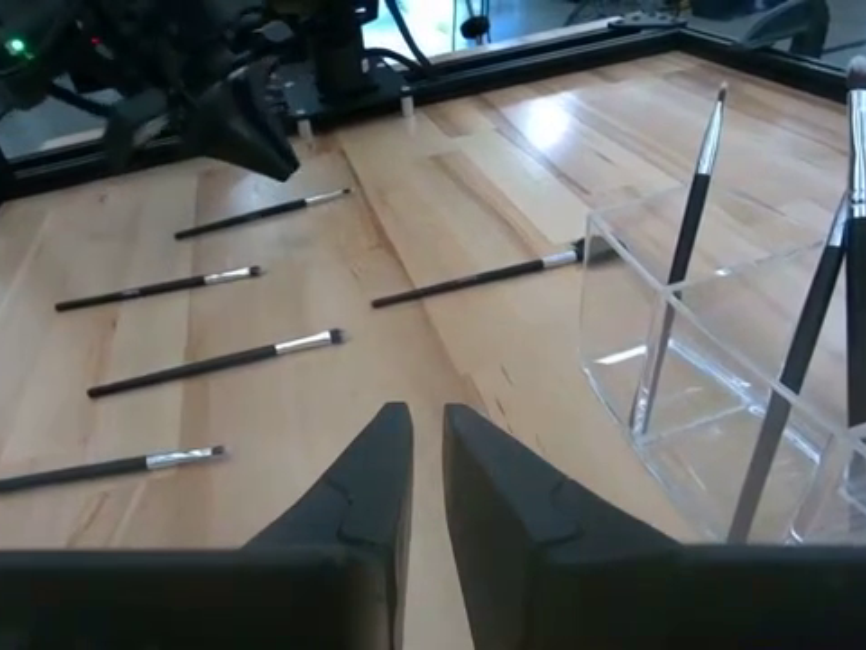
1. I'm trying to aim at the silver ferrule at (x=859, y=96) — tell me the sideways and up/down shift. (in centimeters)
right 14.5 centimeters, then up 6.0 centimeters
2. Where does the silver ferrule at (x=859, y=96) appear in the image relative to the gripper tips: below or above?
above
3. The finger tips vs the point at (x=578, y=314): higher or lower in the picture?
lower
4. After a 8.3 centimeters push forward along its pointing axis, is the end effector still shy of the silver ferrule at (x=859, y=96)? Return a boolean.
true
